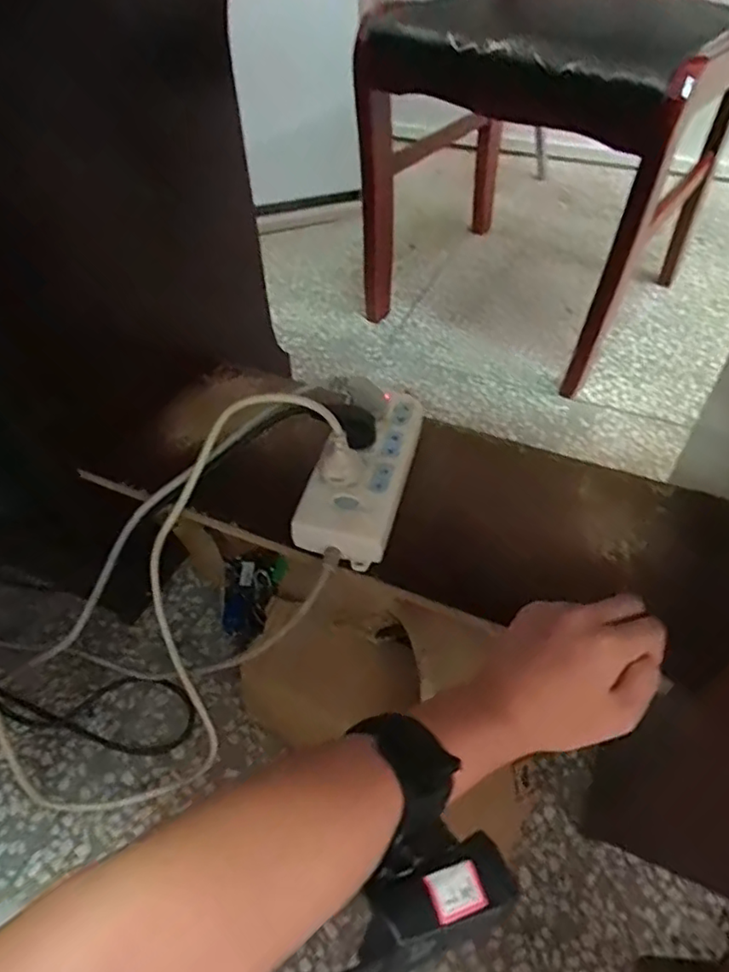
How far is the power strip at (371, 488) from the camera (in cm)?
53.5
